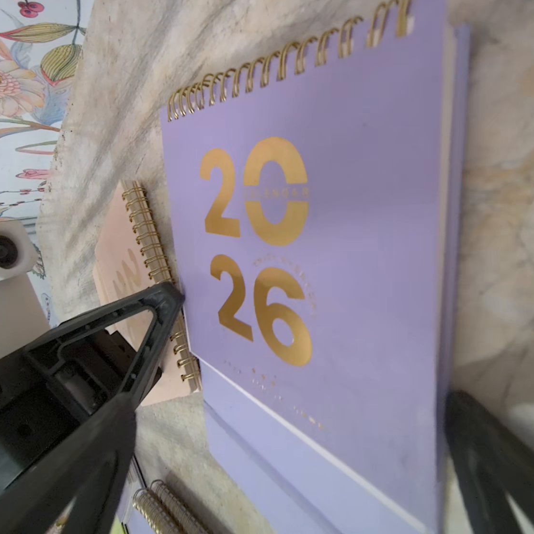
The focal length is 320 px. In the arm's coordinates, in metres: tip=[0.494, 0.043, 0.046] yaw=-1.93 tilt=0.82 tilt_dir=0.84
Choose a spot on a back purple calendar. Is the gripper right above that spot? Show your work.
Back purple calendar: pixel (302, 168)
Spot straight below the gripper: (340, 382)
Offset right in the picture ~ -0.015 m
Offset up in the picture ~ 0.068 m
Picture right, in the arm's axes = (cos(yaw), sin(yaw)) = (cos(-1.93), sin(-1.93)) = (-0.352, -0.936)
Picture up, in the arm's axes = (-sin(yaw), cos(yaw)) = (0.936, -0.352)
Move = offset right * picture right + offset up * picture up = -0.015 * (-0.352, -0.936) + 0.068 * (0.936, -0.352) = (0.069, -0.010) m
Goal = tip + move = (0.494, 0.043) + (0.069, -0.010) = (0.563, 0.033) m
Distance to move = sqrt(0.069**2 + (-0.010)**2) = 0.070 m
Lined up (within 0.02 m)? 0.070 >= 0.02, so no
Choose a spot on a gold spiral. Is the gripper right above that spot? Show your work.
Gold spiral: pixel (181, 110)
Spot straight below the gripper: (340, 382)
Offset right in the picture ~ -0.096 m
Offset up in the picture ~ 0.094 m
Picture right, in the arm's axes = (cos(yaw), sin(yaw)) = (cos(-1.93), sin(-1.93)) = (-0.352, -0.936)
Picture up, in the arm's axes = (-sin(yaw), cos(yaw)) = (0.936, -0.352)
Move = offset right * picture right + offset up * picture up = -0.096 * (-0.352, -0.936) + 0.094 * (0.936, -0.352) = (0.122, 0.057) m
Goal = tip + move = (0.494, 0.043) + (0.122, 0.057) = (0.616, 0.100) m
Distance to move = sqrt(0.122**2 + 0.057**2) = 0.135 m
Lined up (within 0.02 m)? 0.135 >= 0.02, so no
